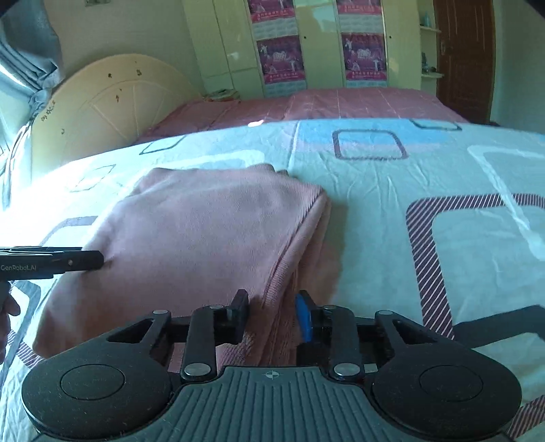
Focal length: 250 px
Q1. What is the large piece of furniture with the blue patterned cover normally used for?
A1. It is a bed, used for sleeping or resting on.

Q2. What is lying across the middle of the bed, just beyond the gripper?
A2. It is a crumpled piece of pinkish-brown cloth.

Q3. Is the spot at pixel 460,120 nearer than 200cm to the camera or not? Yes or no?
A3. yes

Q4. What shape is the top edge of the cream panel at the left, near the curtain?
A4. Curved, like an arch

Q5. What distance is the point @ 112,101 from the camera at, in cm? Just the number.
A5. 110.9

